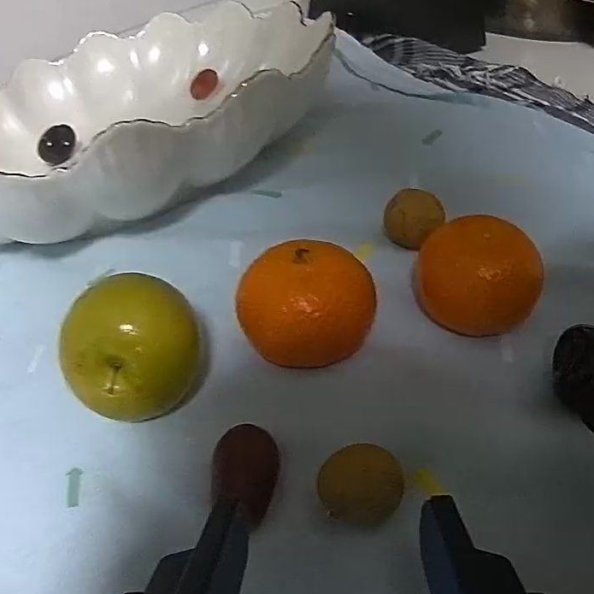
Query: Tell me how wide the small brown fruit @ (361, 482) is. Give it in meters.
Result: 0.024 meters
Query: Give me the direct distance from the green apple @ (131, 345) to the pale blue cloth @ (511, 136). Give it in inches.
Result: 9.1 inches
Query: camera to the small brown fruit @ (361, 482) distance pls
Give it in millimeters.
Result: 133 millimeters
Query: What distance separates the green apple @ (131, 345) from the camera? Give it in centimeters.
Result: 14.5 centimeters
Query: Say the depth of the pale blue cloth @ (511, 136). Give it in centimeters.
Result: 26.0 centimeters
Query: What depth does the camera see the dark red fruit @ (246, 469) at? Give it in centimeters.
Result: 14.1 centimeters
